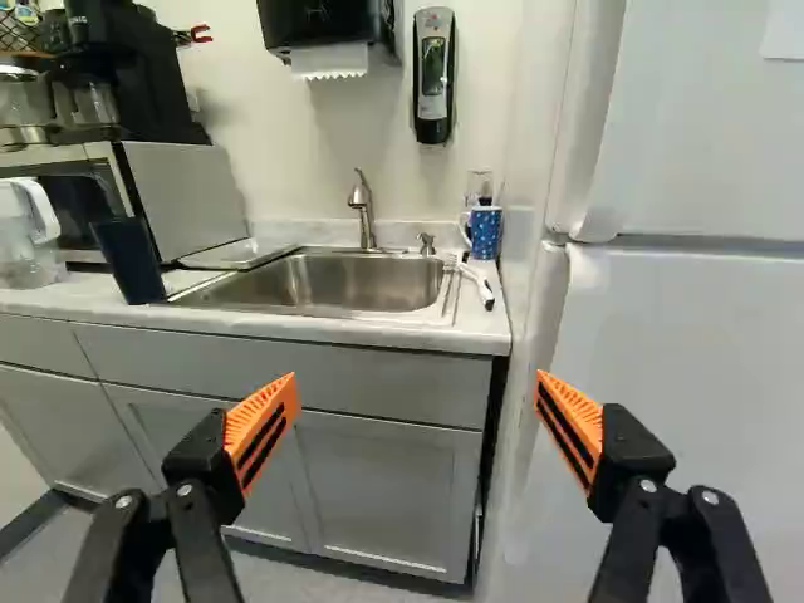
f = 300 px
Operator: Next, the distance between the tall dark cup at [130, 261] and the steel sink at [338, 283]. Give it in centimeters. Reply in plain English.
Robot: Taking depth into account, the tall dark cup at [130, 261] and the steel sink at [338, 283] are 51.6 cm apart.
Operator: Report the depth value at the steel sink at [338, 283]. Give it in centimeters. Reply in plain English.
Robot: Along the camera's viewing axis, the steel sink at [338, 283] is 100.0 cm out.
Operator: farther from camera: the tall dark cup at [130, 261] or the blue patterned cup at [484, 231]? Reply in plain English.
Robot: Comparing the blue patterned cup at [484, 231] and the tall dark cup at [130, 261], the more distant object is the blue patterned cup.
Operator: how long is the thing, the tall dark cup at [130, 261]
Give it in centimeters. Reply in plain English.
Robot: Measured end to end, the tall dark cup at [130, 261] is approximately 17.9 cm.
